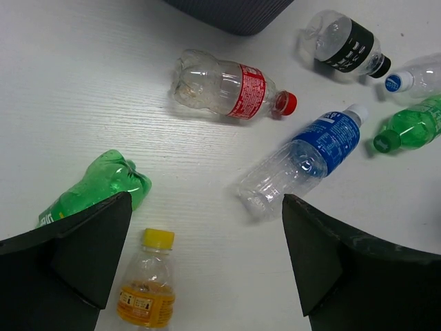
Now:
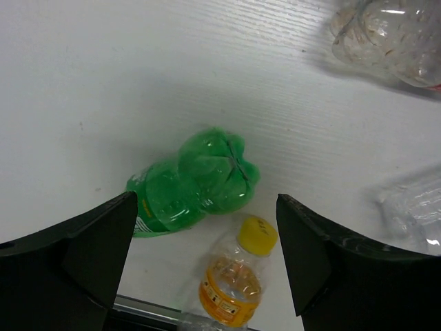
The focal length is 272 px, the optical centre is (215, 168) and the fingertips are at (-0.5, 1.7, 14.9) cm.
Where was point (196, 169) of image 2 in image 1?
[106, 171]
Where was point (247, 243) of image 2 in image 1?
[151, 241]
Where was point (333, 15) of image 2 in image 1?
[171, 86]
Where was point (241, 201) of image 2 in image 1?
[138, 193]
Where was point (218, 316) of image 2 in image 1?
[136, 318]
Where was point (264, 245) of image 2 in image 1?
[165, 238]
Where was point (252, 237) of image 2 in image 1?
[154, 234]
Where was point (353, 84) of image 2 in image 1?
[195, 123]
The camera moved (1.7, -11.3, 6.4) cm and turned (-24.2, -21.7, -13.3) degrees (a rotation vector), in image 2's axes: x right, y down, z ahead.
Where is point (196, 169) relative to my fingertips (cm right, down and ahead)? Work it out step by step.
Match in image 1: (106, 171)
Lens distortion: small
Without the rotation = (106, 171) rotated by (24.2, 21.7, 13.3) degrees = (226, 39)
Shift in y = 39 − 169 = -130 px
Pixels from centre = 39 − 168 = -129 px
Depth = (focal length × move down − pixels from centre × move ahead) ÷ shift = (272 × (-11.3) − (-129) × 6.4) ÷ (-130) = (-3073.6 − (-825.6)) ÷ (-130) = -2248 ÷ (-130) = 17.3 cm
Right of the camera = (x − centre x) × depth ÷ focal length = (196 − 215) × 17.3 ÷ 272 = -1.2 cm
Down from the camera = (y − centre y) × depth ÷ focal length = (169 − 168) × 17.3 ÷ 272 = 0.1 cm
From the fingertips = (right, down, depth) − fingertips = (-1.2, 0.1, 17.3) − (-0.5, 1.7, 14.9) = (-0.7, -1.6, 2.4) cm
Would the fingertips close on that exact spot? no
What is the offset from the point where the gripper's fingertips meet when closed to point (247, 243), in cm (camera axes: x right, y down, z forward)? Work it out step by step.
Match in image 1: (151, 241)
Lens distortion: small
Without the rotation = (151, 241) rotated by (24.2, 21.7, 13.3) degrees = (255, 119)
Shift in y = 119 − 243 = -124 px
Pixels from centre = 119 − 168 = -49 px
Depth = (focal length × move down − pixels from centre × move ahead) ÷ shift = (272 × (-11.3) − (-49) × 6.4) ÷ (-124) = (-3073.6 − (-313.6)) ÷ (-124) = -2760 ÷ (-124) = 22.3 cm
Right of the camera = (x − centre x) × depth ÷ focal length = (247 − 215) × 22.3 ÷ 272 = 2.6 cm
Down from the camera = (y − centre y) × depth ÷ focal length = (243 − 168) × 22.3 ÷ 272 = 6.1 cm
From the fingertips = (right, down, depth) − fingertips = (2.6, 6.1, 22.3) − (-0.5, 1.7, 14.9) = (3.1, 4.4, 7.4) cm
Would the fingertips close on that exact spot? no
